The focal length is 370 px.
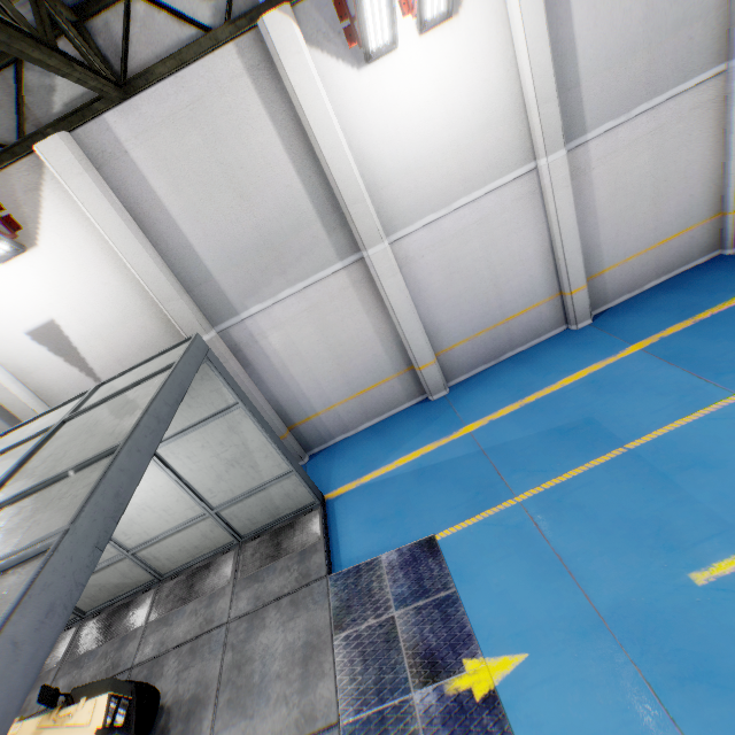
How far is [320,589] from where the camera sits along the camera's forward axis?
629 cm

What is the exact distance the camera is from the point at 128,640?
23.6ft

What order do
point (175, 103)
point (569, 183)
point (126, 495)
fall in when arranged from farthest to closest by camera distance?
point (569, 183) → point (175, 103) → point (126, 495)

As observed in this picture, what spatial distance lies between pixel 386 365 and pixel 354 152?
4.57 metres

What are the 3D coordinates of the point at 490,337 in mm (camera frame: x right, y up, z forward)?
(3076, 758, 9156)

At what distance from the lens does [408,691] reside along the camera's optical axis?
4727mm

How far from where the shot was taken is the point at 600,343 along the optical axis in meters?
8.47

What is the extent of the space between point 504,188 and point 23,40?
7467mm

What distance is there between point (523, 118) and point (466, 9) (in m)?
2.03

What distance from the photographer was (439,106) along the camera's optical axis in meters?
6.79

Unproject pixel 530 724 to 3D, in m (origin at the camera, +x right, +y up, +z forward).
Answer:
(1.82, -3.99, 4.11)

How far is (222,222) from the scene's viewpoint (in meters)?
7.01

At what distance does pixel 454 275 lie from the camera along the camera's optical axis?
8273mm

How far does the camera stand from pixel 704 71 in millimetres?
7312

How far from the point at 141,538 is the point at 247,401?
3870 mm

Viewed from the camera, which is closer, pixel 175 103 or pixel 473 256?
pixel 175 103

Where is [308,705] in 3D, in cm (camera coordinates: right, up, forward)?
(-80, -459, 499)

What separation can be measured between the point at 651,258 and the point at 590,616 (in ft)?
27.3

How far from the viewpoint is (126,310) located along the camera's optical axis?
292 inches

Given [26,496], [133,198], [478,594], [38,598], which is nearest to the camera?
[38,598]

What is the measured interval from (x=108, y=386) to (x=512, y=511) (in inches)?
276

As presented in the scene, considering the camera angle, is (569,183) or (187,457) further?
(569,183)

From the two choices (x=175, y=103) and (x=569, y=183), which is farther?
(x=569, y=183)
